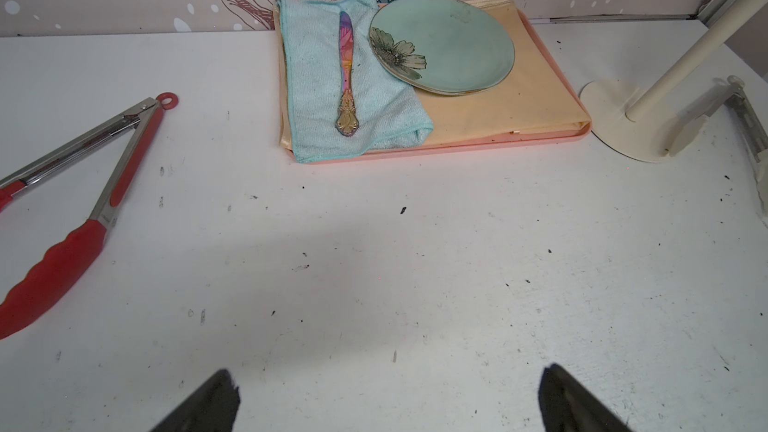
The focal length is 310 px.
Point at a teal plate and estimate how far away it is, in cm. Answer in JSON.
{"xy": [441, 44], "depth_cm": 44.1}
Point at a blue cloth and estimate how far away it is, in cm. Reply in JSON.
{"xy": [395, 122], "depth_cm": 32.4}
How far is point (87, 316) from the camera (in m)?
0.24
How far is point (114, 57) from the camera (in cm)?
38.4
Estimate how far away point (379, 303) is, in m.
0.27
